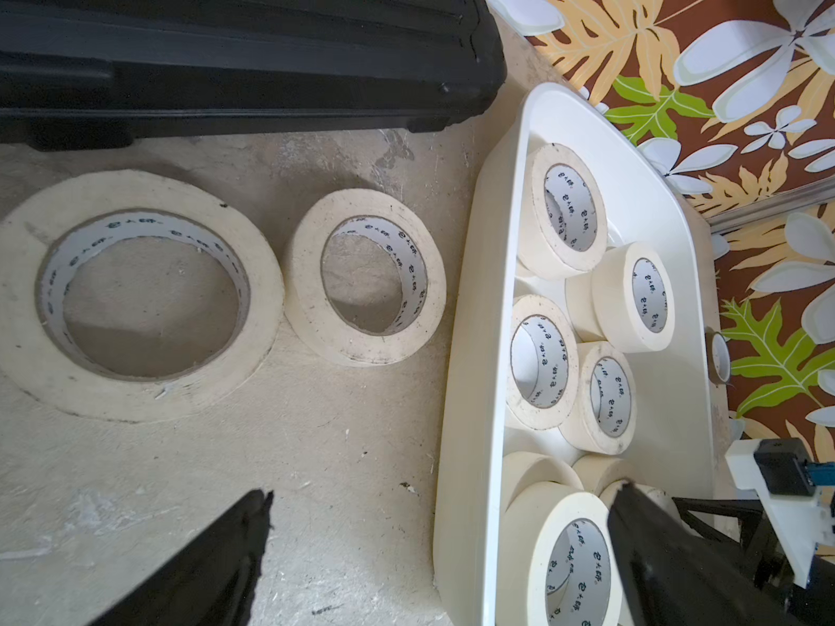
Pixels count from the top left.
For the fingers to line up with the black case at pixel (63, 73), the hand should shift 156 mm left.
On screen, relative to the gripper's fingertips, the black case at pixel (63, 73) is higher.
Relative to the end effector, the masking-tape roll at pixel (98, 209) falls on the left.
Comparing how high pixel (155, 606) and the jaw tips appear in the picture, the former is lower.
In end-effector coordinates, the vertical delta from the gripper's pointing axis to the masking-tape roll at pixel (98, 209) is 53 mm up.
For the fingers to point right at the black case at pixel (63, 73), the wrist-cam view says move up.
